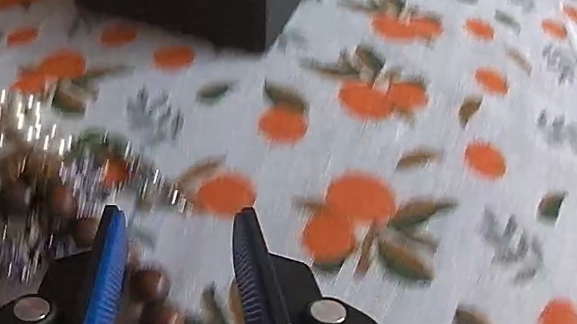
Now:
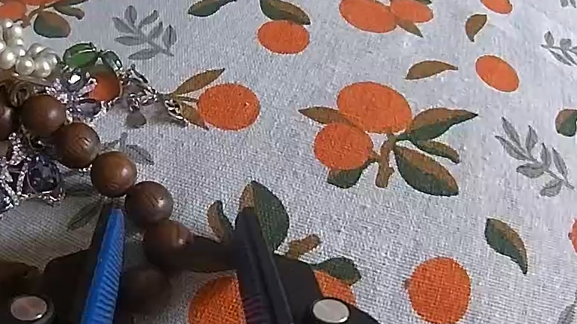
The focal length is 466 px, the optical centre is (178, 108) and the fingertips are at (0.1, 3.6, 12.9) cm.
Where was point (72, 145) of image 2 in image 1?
[84, 232]
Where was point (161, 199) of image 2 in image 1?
[160, 282]
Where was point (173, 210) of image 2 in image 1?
[170, 292]
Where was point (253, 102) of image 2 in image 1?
[249, 192]
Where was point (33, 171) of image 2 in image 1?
[48, 249]
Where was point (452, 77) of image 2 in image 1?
[441, 167]
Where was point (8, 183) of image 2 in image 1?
[25, 260]
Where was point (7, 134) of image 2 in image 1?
[27, 212]
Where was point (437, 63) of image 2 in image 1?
[426, 152]
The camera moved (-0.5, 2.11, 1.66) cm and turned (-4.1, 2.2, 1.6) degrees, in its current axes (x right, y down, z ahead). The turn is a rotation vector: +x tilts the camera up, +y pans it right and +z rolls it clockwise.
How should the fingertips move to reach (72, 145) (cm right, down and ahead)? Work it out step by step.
In image 1: (84, 232)
Lens distortion: too large to triangulate
Depth: about 13.3 cm
Right of the camera = (x - centre x) * depth / focal length = (72 - 178) * 13.3 / 466 = -3.0 cm
Down from the camera = (y - centre y) * depth / focal length = (145 - 108) * 13.3 / 466 = 1.1 cm
From the fingertips = (right, down, depth) - fingertips = (-3.0, 1.1, 13.3) - (0.1, 3.6, 12.9) = (-3.1, -2.5, 0.4) cm
Would closing now pinch that exact spot? no
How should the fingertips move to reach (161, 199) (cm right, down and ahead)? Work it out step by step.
In image 1: (160, 282)
Lens distortion: too large to triangulate
Depth: about 13.0 cm
Right of the camera = (x - centre x) * depth / focal length = (161 - 178) * 13.0 / 466 = -0.5 cm
Down from the camera = (y - centre y) * depth / focal length = (199 - 108) * 13.0 / 466 = 2.5 cm
From the fingertips = (right, down, depth) - fingertips = (-0.5, 2.5, 13.0) - (0.1, 3.6, 12.9) = (-0.6, -1.1, 0.1) cm
Would closing now pinch that exact spot? maybe
